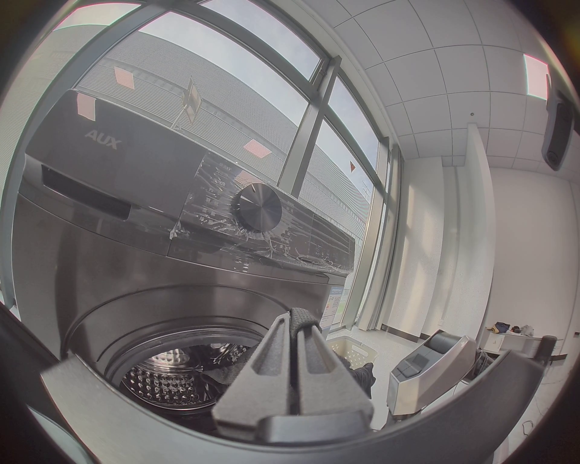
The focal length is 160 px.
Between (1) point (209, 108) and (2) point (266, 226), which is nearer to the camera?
(2) point (266, 226)

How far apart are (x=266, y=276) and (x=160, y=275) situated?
0.133 metres

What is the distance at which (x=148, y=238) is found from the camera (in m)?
0.119

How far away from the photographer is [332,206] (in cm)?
140.4

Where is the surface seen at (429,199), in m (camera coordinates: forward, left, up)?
(1.906, -2.190, 0.518)

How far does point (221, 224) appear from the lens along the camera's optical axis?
0.163 metres

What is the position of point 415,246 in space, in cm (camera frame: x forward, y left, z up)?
(191.8, -186.0, -20.8)

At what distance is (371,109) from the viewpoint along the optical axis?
1.649 metres

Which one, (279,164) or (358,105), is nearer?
(279,164)

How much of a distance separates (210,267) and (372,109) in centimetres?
258.3

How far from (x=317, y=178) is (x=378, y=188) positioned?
1.347 metres

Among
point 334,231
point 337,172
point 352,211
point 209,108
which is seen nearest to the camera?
point 334,231

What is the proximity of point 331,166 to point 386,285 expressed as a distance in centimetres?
185.1

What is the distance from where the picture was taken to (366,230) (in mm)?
2003

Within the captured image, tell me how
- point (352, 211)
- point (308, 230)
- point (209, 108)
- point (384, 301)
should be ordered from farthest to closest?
point (384, 301), point (352, 211), point (209, 108), point (308, 230)

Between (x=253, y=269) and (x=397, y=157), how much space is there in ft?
9.592

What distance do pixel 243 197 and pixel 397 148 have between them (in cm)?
301.1

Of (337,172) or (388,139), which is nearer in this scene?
(337,172)

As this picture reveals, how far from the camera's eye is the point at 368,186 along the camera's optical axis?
1.939 metres

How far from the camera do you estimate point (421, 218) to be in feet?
6.361

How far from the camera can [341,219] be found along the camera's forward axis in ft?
5.065

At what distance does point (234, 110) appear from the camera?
0.776 metres

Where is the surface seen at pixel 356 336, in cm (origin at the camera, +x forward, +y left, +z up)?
(159.5, -81.9, -127.2)
